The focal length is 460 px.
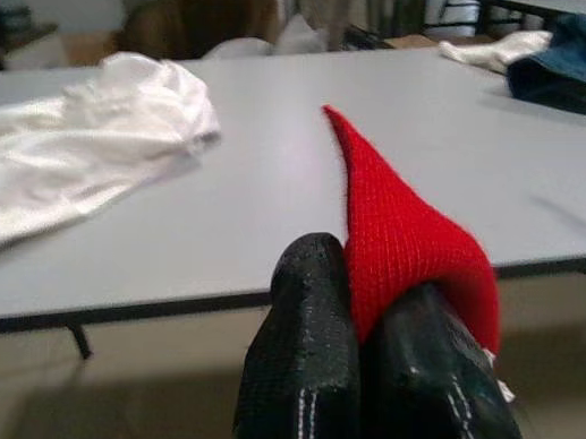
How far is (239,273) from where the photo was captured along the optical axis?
0.995ft

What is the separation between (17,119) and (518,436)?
0.60 metres

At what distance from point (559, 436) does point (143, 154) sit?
947 mm

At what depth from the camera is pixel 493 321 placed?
0.263 feet

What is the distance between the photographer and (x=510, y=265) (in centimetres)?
29.7

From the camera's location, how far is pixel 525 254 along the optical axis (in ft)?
1.00

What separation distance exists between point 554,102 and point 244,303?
1.589 ft

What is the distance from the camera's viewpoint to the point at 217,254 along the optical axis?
12.77 inches

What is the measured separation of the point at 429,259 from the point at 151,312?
0.25 metres

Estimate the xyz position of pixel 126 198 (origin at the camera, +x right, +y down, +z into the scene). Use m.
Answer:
(-0.142, -0.018, 0.402)

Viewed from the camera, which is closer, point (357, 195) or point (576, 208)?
point (357, 195)

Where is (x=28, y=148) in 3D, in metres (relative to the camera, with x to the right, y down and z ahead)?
(-0.213, -0.057, 0.383)

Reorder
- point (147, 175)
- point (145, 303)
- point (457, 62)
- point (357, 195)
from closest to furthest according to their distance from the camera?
point (357, 195)
point (145, 303)
point (147, 175)
point (457, 62)

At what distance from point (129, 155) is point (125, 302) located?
185 mm

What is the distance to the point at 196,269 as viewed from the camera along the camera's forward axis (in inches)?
12.21

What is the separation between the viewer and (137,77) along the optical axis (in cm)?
48.9

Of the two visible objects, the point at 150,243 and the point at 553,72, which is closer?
the point at 150,243

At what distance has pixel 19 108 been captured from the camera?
556 millimetres

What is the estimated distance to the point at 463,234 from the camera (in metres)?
0.08

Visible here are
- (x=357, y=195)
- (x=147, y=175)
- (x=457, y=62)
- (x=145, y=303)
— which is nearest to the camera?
(x=357, y=195)

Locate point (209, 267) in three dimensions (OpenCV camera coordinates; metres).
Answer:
(-0.056, 0.032, 0.312)

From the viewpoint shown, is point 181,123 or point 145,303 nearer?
point 145,303

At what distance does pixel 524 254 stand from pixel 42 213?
0.36 metres
